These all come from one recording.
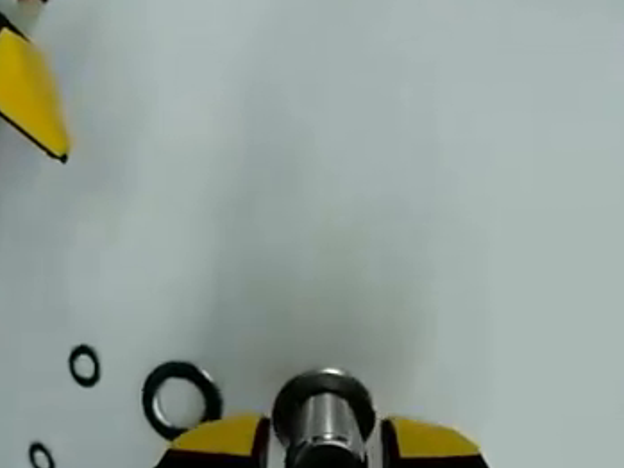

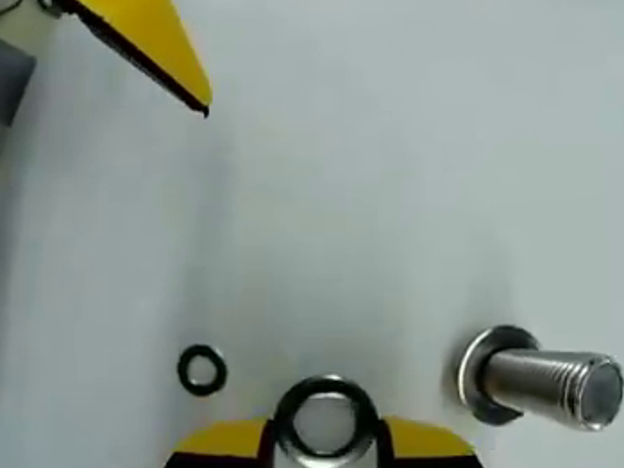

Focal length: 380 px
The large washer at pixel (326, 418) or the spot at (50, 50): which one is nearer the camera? the large washer at pixel (326, 418)
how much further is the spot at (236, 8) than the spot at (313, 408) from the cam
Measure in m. 0.048 m
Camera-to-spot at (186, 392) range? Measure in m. 0.126 m
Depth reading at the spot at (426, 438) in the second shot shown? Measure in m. 0.084 m
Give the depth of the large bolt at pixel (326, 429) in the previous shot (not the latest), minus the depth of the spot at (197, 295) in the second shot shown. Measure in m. -0.052 m
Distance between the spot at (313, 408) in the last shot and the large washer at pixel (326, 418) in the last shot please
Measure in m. 0.006 m
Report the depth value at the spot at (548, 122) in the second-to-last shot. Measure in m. 0.161 m
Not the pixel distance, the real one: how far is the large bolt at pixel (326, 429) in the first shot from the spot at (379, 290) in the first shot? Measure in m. 0.071 m
